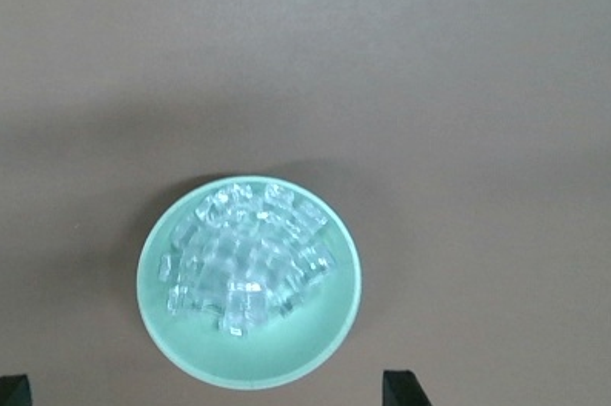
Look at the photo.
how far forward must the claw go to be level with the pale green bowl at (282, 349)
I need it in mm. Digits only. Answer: 210
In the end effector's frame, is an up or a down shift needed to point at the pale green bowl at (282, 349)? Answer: down
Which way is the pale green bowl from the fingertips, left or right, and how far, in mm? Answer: 36 to the right
